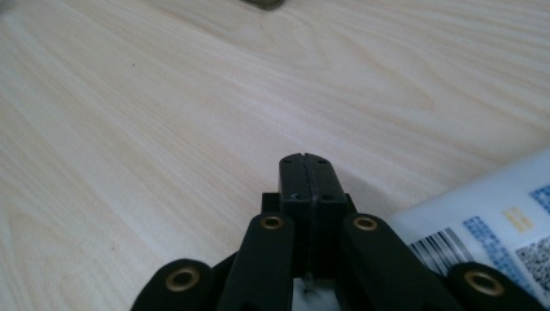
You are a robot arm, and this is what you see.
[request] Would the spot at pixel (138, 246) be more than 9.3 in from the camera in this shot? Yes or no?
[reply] no
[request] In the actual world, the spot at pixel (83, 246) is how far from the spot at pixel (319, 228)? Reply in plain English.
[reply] approx 5 in
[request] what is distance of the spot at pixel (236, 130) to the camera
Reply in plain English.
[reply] Depth: 6 in.
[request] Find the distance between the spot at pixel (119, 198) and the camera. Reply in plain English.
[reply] Approximately 6 in.
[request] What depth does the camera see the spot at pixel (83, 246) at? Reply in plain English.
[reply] The spot at pixel (83, 246) sits about 5 in away.
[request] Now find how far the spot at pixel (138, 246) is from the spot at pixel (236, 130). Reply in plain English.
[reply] That's roughly 3 in.
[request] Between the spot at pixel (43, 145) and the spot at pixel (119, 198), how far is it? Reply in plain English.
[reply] The distance is about 3 in.
